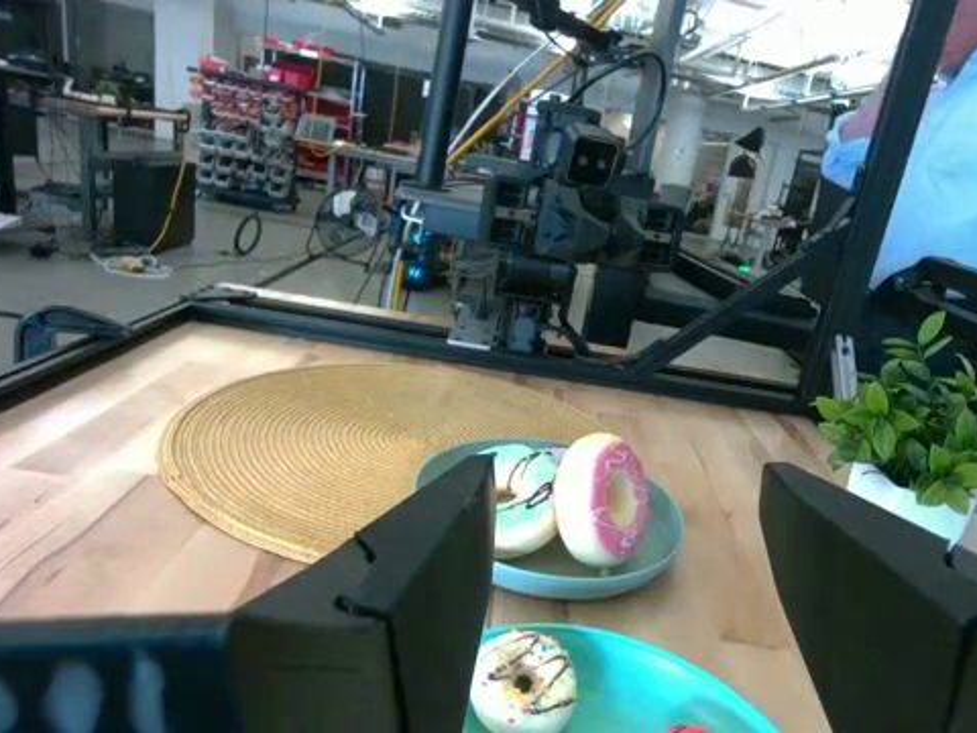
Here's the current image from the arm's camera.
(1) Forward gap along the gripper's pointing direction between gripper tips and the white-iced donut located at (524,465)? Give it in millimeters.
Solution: 290 mm.
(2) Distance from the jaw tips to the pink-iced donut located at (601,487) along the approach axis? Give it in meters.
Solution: 0.256 m.
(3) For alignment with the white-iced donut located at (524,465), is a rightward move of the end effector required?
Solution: No.
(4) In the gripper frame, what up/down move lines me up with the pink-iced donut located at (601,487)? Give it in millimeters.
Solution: Down by 146 mm.
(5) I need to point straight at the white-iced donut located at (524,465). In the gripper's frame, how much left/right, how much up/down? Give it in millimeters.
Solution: Left by 46 mm / down by 149 mm.
